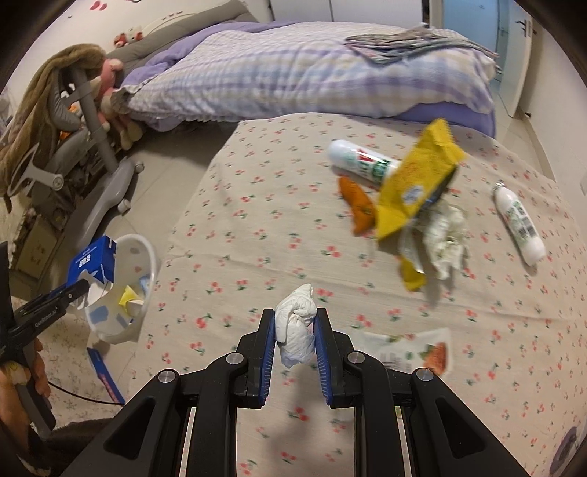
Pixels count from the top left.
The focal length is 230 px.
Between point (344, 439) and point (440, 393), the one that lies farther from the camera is point (344, 439).
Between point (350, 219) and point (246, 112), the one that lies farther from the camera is point (246, 112).
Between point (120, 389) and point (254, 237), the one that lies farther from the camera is point (120, 389).
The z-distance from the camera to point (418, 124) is 0.299 m.
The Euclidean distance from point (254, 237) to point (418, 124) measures 0.335 m.
